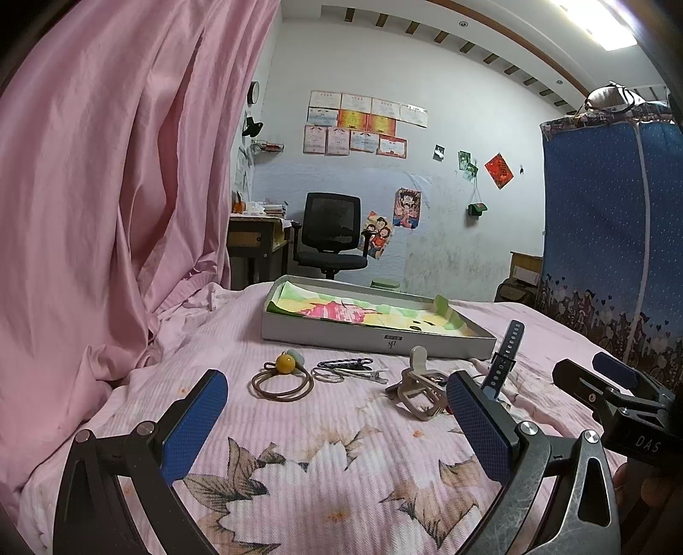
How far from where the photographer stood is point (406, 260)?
7.831 feet

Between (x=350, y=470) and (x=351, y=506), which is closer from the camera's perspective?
(x=351, y=506)

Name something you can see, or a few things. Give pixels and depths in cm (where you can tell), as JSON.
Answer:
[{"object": "braided cord", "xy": [345, 369]}, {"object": "yellow bead", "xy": [285, 363], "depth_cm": 23.1}]

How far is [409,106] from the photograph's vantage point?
2.00m

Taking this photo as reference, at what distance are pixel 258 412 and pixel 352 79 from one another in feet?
9.09

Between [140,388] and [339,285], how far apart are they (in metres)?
0.43

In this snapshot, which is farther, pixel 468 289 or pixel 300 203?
pixel 468 289

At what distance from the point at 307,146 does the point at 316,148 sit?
8.4cm

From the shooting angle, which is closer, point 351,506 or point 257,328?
point 351,506

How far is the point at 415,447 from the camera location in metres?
0.15

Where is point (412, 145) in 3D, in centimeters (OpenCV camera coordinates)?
(70.0, -141.8, 210.9)

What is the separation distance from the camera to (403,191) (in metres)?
2.22

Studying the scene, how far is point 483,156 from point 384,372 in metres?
2.88

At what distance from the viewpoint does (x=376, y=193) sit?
220.6 centimetres

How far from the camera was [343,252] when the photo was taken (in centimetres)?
217.3

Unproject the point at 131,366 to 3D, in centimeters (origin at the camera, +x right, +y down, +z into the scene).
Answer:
(-31.7, 10.7, 30.0)

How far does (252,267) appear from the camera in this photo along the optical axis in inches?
87.71

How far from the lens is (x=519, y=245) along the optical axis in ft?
8.03
